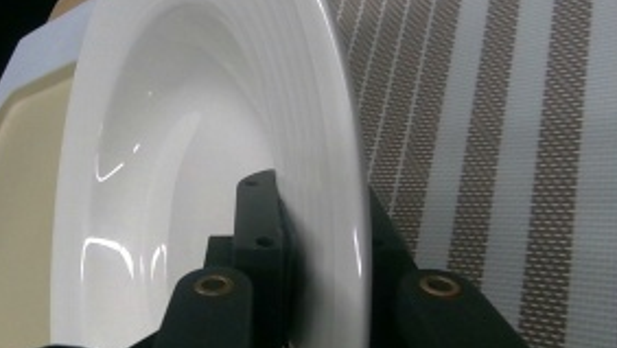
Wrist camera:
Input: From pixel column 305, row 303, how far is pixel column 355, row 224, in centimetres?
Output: 1.8 centimetres.
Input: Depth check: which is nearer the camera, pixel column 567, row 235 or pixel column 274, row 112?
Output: Pixel column 274, row 112.
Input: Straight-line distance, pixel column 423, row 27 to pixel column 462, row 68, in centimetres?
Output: 3.2 centimetres.
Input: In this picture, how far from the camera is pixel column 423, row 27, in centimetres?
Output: 21.0 centimetres.
